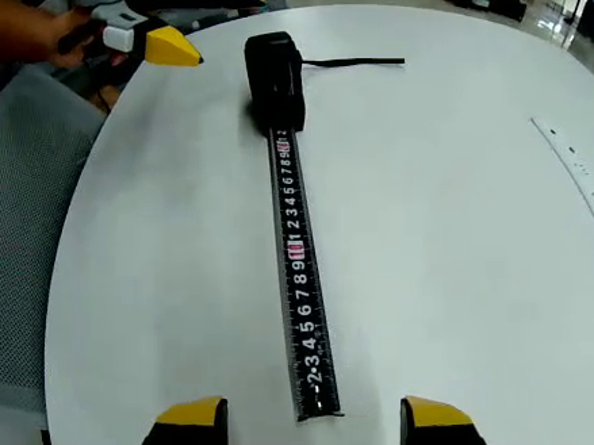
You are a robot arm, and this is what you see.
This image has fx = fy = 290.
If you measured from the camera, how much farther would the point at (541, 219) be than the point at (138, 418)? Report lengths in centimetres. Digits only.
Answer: 3.8
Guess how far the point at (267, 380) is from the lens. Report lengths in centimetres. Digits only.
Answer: 14.9
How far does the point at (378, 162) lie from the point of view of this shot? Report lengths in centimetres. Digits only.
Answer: 22.3
